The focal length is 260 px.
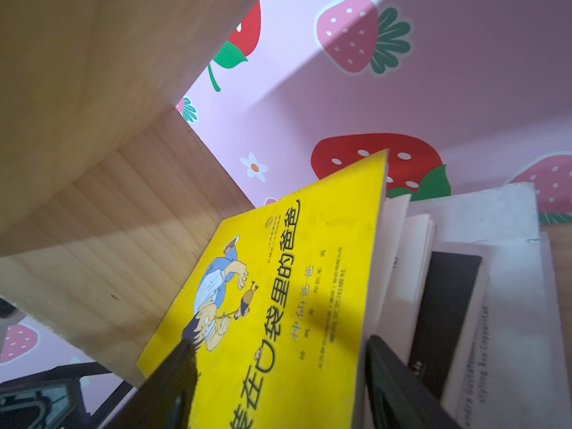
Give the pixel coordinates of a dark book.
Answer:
(446, 308)

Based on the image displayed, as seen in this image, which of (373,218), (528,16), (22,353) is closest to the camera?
(373,218)

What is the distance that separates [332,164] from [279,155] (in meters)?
0.096

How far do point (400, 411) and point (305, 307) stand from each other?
0.180ft

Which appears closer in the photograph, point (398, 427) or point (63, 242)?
point (398, 427)

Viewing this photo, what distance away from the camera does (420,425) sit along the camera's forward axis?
0.062 meters

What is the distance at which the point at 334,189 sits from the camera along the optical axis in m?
0.152

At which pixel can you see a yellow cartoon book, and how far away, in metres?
(275, 280), 0.151 metres

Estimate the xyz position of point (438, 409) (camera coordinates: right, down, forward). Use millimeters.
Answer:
(37, 44, 64)

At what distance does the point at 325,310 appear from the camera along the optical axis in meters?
0.110

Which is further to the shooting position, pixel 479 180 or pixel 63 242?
pixel 479 180

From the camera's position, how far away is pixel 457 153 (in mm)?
284

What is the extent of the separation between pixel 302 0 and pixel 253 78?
0.118 metres

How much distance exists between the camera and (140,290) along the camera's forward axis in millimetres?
238

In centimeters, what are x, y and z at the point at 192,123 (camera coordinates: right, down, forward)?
(-18.2, -16.8, 49.9)

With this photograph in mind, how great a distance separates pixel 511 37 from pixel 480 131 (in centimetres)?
7.8

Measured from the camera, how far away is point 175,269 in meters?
0.259

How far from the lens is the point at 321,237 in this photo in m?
0.138

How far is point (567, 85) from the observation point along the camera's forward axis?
0.676ft
